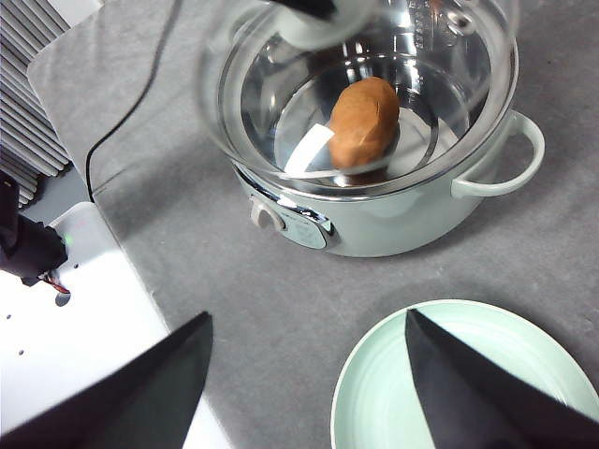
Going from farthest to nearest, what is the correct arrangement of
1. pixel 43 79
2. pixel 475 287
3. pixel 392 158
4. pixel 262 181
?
1. pixel 43 79
2. pixel 392 158
3. pixel 475 287
4. pixel 262 181

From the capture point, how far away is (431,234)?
36.2 centimetres

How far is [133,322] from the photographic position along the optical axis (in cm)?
44.5

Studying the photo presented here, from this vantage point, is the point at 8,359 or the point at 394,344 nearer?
the point at 394,344

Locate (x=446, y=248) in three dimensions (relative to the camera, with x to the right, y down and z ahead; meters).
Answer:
(0.132, 0.024, 0.402)

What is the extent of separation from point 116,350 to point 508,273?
389 mm

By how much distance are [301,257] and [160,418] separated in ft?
1.129

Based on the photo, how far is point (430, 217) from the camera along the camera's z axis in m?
0.331

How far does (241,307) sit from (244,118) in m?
0.185

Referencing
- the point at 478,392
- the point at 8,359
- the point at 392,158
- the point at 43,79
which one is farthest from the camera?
the point at 43,79

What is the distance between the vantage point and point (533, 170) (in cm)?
28.6

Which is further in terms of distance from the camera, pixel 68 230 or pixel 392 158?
pixel 68 230

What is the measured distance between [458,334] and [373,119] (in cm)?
19.7

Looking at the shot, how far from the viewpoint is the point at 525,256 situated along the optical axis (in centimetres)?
38.3

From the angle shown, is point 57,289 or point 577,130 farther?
point 57,289

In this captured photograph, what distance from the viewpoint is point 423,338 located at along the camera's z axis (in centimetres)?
10.6

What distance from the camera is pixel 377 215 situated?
0.313 metres

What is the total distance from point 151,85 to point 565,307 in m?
0.555

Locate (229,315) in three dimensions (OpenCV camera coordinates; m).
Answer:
(-0.078, 0.093, 0.424)

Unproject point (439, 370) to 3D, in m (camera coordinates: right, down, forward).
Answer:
(0.030, 0.034, 0.098)

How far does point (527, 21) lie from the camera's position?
0.488 meters

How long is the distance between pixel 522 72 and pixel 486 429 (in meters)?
0.477

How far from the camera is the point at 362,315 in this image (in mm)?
395
